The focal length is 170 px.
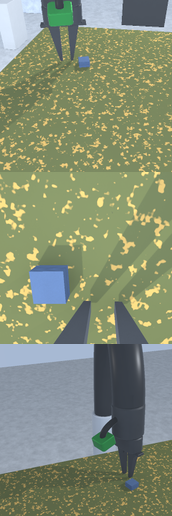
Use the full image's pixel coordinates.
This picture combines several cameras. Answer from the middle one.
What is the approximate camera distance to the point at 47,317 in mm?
136

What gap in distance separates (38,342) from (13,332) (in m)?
0.022

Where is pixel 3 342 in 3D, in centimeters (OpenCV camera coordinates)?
(-6.7, 7.0, 14.8)

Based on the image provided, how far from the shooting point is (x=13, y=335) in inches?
5.69

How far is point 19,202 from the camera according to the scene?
0.114m

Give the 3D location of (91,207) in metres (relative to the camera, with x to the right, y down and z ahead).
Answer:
(0.004, -0.033, 0.109)

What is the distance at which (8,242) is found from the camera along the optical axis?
0.123 m

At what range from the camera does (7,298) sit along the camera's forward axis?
13.6 centimetres

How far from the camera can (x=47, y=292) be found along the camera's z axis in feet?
0.378

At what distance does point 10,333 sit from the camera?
5.68 inches

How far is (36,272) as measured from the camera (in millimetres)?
112

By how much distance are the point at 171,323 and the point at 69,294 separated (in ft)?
0.269

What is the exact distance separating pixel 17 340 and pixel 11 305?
3.3 cm

